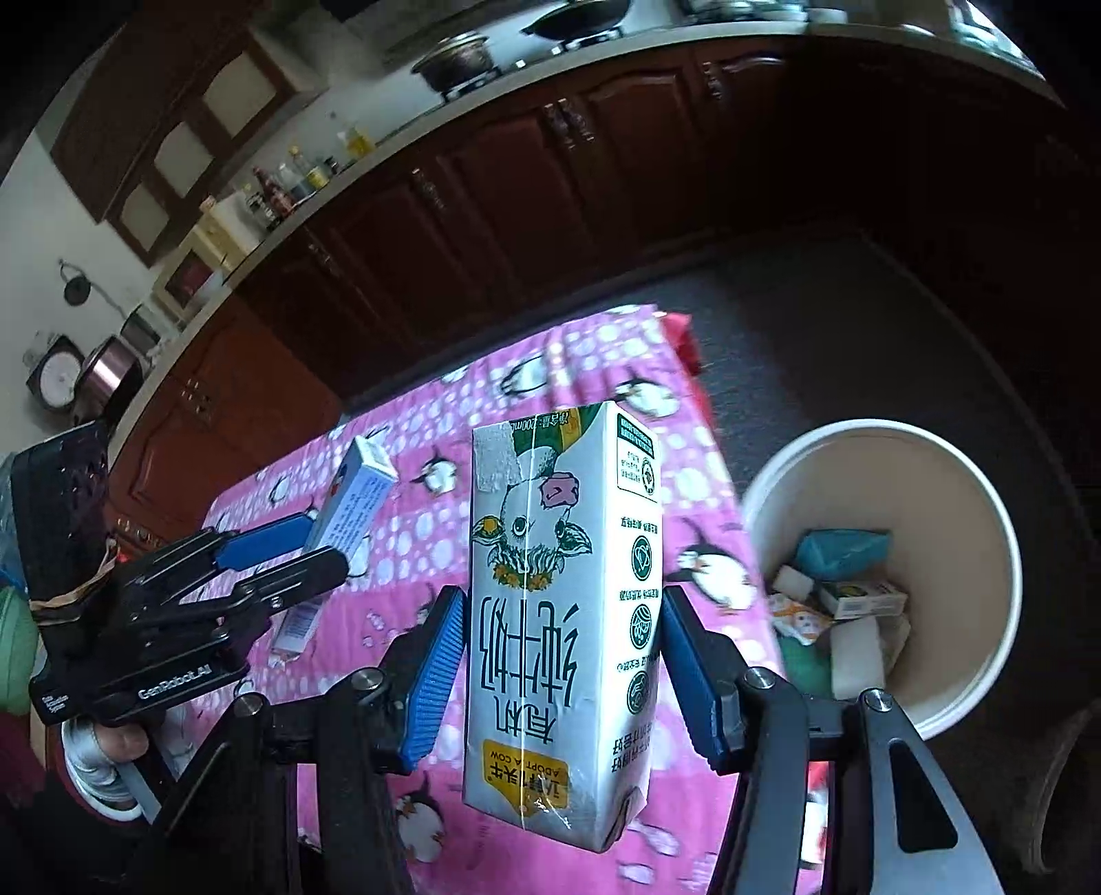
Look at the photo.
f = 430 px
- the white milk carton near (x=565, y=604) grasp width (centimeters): 4.7
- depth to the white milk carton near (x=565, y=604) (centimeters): 9.3
